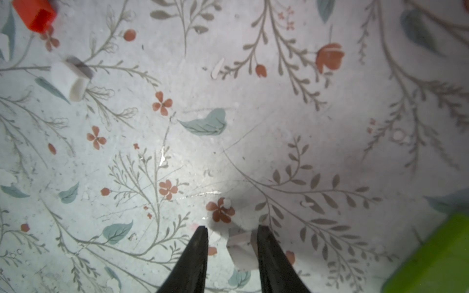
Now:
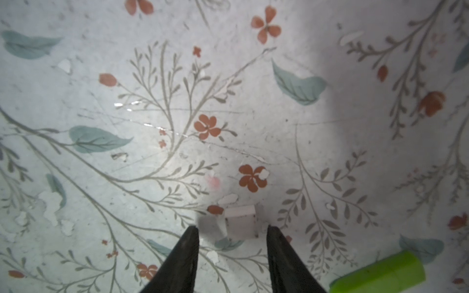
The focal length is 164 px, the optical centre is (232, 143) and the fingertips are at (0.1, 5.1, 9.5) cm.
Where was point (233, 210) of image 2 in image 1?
[223, 245]
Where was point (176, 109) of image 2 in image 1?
[144, 188]
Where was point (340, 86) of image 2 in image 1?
[235, 103]
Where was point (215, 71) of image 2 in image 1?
[151, 150]
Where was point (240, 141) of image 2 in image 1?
[193, 186]
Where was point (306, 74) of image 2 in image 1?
[205, 113]
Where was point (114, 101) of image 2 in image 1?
[113, 202]
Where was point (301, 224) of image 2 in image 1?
[292, 233]
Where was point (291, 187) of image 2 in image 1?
[256, 203]
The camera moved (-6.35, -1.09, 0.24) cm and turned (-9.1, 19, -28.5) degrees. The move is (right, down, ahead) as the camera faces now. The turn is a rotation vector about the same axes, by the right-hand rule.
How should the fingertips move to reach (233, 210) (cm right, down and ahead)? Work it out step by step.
Same point in image 1: (223, 245)
Lens distortion: small
Without the rotation = (223, 245) rotated by (9.1, -19, 28.5) degrees = (125, 192)
Parallax in x = 125 - 233 = -108 px
Pixels from centre = 125 - 232 = -107 px
Depth = (focal length * move right - pixels from centre * move ahead) / parallax = (164 * (-6.35) - (-107) * 0.24) / (-108) = (-1041.4 - (-25.68)) / (-108) = -1015.72 / (-108) = 9.4 cm
Right of the camera: about 0.1 cm
Down from the camera: about 3.6 cm
From the fingertips = (right, down, depth) - fingertips = (0.1, 3.6, 9.4) - (0.1, 5.1, 9.5) = (0.0, -1.5, -0.1) cm
Between the fingers? maybe
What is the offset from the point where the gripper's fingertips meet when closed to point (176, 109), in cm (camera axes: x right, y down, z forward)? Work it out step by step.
Same point in image 1: (144, 188)
Lens distortion: small
Without the rotation = (144, 188) rotated by (9.1, -19, 28.5) degrees = (50, 94)
Parallax in x = 50 - 176 = -126 px
Pixels from centre = 50 - 232 = -182 px
Depth = (focal length * move right - pixels from centre * move ahead) / parallax = (164 * (-6.35) - (-182) * 0.24) / (-126) = (-1041.4 - (-43.68)) / (-126) = -997.72 / (-126) = 7.9 cm
Right of the camera = (x - centre x) * depth / focal length = (176 - 232) * 7.9 / 164 = -2.7 cm
Down from the camera = (y - centre y) * depth / focal length = (109 - 143) * 7.9 / 164 = -1.6 cm
From the fingertips = (right, down, depth) - fingertips = (-2.7, -1.6, 7.9) - (0.1, 5.1, 9.5) = (-2.8, -6.7, -1.6) cm
Between the fingers? no
